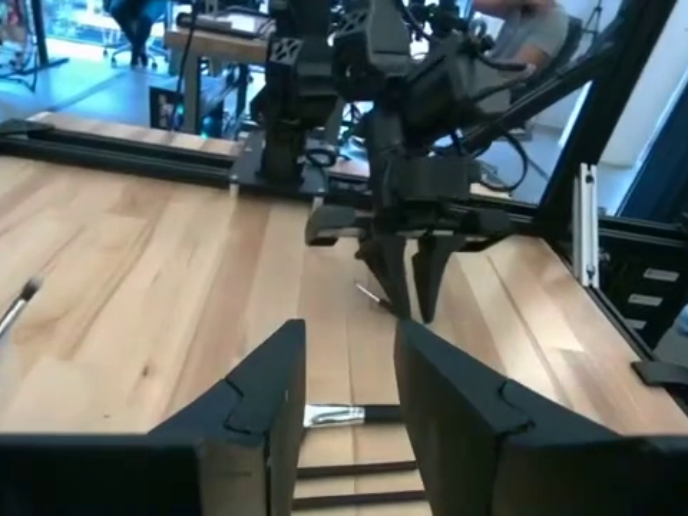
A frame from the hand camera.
Which is closer to where the photo was taken from, the spot at pixel [637, 40] or the spot at pixel [159, 284]? Use a full sentence.

Between the spot at pixel [159, 284] and the spot at pixel [637, 40], the nearer to the camera turns out to be the spot at pixel [159, 284].

Which is closer to where the photo was taken from, the spot at pixel [116, 364] or the spot at pixel [248, 152]? Use a full sentence.

Between the spot at pixel [248, 152] and the spot at pixel [116, 364], the nearer to the camera turns out to be the spot at pixel [116, 364].

Which is closer to where the photo was taken from, the spot at pixel [25, 424] or the spot at pixel [237, 356]? Use a full sentence.

Between the spot at pixel [237, 356] and the spot at pixel [25, 424], the nearer to the camera turns out to be the spot at pixel [25, 424].

